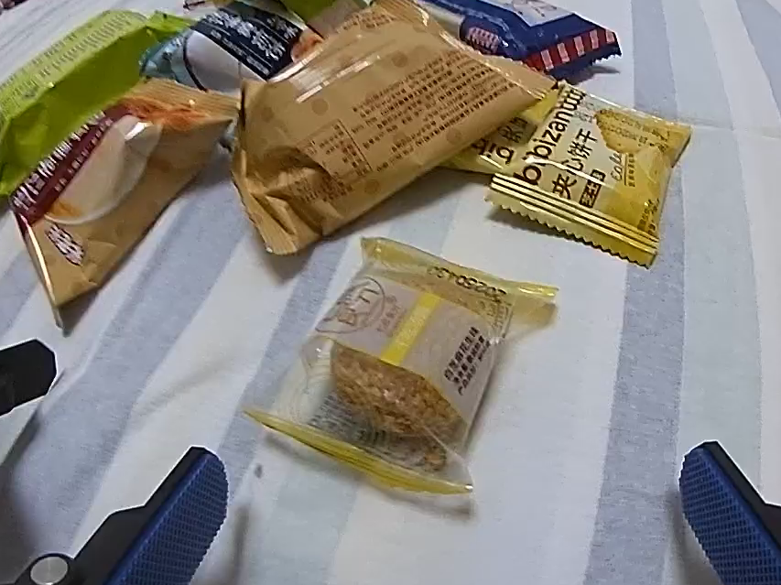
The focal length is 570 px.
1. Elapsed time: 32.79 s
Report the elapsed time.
The elapsed time is 32.79 s.
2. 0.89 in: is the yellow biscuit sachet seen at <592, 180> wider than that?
yes
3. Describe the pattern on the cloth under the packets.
Grey-blue and white stripes
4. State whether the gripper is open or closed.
Wide open
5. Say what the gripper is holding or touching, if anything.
The gripper isn't holding anything.
